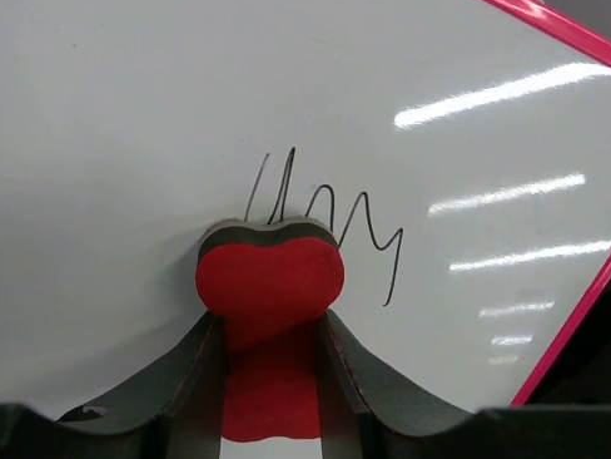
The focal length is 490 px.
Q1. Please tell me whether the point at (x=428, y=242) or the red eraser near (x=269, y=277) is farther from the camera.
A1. the point at (x=428, y=242)

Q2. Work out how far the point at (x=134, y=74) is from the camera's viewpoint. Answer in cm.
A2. Estimated at 11.9 cm.

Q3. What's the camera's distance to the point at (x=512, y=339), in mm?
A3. 194 mm.

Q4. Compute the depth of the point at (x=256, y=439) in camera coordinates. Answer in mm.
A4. Estimated at 149 mm.

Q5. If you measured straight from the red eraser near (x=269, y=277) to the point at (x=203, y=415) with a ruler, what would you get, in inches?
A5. About 1.9 in, straight-line.

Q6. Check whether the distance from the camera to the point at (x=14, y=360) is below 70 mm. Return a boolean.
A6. false

